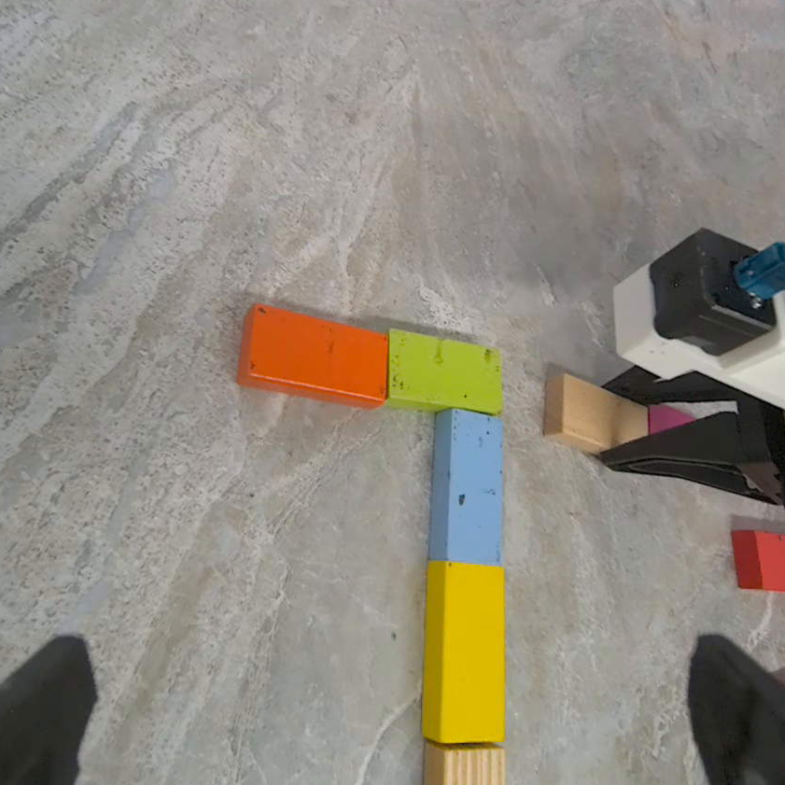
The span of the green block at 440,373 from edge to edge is 30 mm.
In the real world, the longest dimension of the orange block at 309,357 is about 61 mm.
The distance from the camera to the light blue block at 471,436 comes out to 277 mm.
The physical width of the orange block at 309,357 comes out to 30 mm.
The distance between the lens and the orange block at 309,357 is 252 mm.
